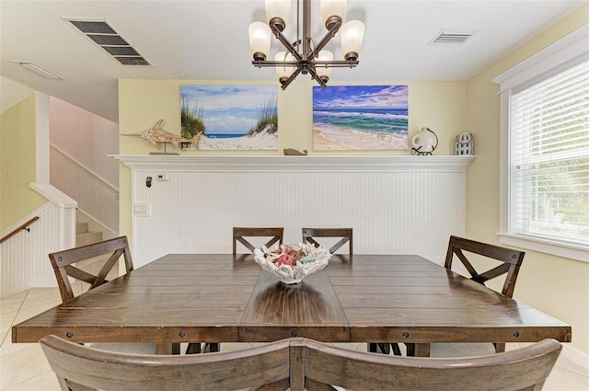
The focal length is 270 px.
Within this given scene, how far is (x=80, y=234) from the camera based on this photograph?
432 centimetres

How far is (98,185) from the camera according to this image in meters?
4.79

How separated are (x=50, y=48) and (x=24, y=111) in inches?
63.8

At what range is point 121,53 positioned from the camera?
94.8 inches

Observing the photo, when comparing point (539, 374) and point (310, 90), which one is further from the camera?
point (310, 90)

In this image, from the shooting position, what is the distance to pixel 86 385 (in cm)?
57

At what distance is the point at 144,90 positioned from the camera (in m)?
2.97

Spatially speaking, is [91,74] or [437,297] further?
[91,74]

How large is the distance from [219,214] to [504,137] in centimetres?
290

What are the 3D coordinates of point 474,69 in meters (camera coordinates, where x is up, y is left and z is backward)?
(1.26, -1.80, -2.72)

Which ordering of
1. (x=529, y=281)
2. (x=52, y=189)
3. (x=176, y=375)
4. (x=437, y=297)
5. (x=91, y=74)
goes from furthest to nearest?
(x=52, y=189) > (x=91, y=74) > (x=529, y=281) > (x=437, y=297) > (x=176, y=375)

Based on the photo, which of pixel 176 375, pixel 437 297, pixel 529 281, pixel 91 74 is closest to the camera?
pixel 176 375

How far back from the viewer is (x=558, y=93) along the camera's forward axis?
2.04 meters

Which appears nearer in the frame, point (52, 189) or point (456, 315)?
point (456, 315)

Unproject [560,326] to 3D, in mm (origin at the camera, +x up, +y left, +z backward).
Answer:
(-476, -967, -986)

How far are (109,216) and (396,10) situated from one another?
509 centimetres

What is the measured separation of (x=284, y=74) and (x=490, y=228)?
246 cm

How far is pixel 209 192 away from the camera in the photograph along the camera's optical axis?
2982 millimetres

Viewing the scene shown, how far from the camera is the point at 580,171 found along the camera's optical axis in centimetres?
190

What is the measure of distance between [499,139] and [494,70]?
67 centimetres

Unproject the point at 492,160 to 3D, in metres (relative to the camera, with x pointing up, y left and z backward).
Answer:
(0.34, -1.93, -2.64)

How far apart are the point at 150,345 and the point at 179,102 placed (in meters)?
2.46

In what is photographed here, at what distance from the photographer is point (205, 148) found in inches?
117
